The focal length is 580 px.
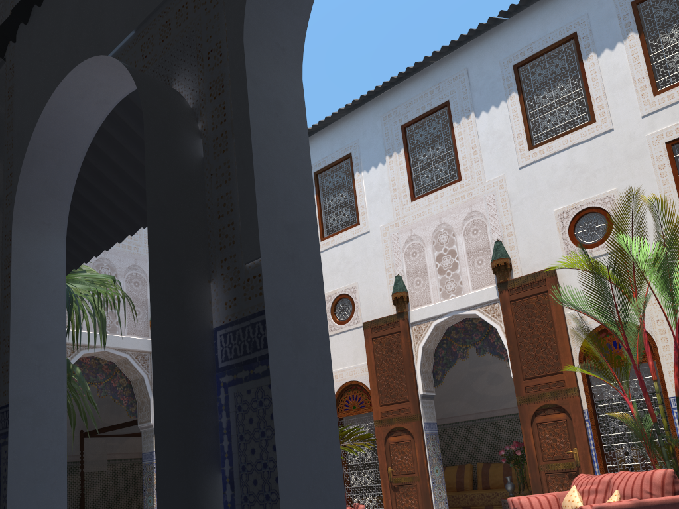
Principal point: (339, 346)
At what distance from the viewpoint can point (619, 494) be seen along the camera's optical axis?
3.63 m

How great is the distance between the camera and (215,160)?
1.27m

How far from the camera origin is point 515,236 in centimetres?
574

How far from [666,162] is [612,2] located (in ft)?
5.56

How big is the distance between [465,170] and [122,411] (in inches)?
246

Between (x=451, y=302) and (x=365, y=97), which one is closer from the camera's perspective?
(x=451, y=302)

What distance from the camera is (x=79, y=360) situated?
609 centimetres

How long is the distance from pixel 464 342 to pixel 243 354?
5352 mm

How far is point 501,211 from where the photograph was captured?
5855 mm

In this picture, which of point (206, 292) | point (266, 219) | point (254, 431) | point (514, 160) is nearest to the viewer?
point (266, 219)

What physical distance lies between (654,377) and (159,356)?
4.12m

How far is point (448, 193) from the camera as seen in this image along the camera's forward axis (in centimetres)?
628

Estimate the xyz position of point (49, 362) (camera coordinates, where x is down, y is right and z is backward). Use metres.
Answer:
(0.04, -0.79, -1.59)

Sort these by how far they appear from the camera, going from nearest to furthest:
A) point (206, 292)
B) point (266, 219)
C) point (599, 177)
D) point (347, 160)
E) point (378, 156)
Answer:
point (266, 219) → point (206, 292) → point (599, 177) → point (378, 156) → point (347, 160)

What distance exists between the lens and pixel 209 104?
131 cm

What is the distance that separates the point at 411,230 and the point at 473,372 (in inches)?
109

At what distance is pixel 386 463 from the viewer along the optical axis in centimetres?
633

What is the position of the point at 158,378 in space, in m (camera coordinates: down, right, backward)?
(0.06, -0.34, -1.09)

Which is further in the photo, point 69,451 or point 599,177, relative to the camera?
point 69,451

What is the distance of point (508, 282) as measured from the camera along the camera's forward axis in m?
5.67

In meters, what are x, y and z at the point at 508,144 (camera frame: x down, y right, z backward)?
(-2.05, 1.72, -5.89)

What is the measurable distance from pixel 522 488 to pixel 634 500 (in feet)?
10.1

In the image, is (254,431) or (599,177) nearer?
(254,431)
